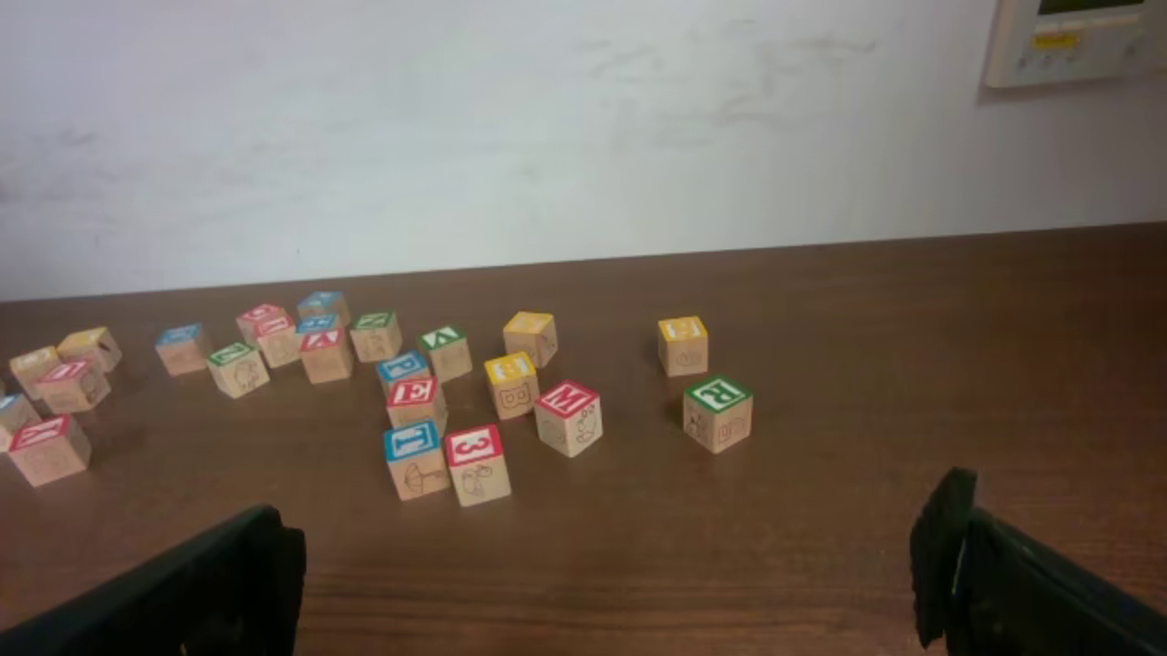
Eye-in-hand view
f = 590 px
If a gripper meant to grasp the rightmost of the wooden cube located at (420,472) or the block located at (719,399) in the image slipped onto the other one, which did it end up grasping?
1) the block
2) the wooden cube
2
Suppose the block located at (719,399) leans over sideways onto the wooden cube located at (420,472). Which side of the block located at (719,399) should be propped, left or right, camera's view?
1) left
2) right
1
